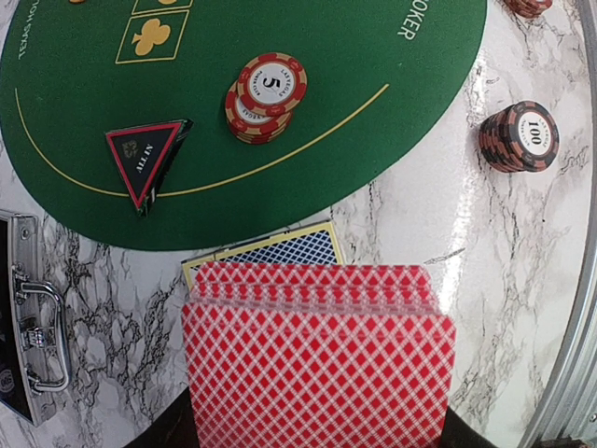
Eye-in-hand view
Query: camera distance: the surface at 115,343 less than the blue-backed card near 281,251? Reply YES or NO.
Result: NO
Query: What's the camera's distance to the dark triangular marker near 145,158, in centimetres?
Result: 17.9 centimetres
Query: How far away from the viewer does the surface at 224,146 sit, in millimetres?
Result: 185 millimetres
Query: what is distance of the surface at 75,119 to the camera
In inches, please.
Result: 7.6 inches
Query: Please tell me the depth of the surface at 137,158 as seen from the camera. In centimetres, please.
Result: 18.0 centimetres
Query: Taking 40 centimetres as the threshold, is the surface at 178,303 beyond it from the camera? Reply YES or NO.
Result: NO
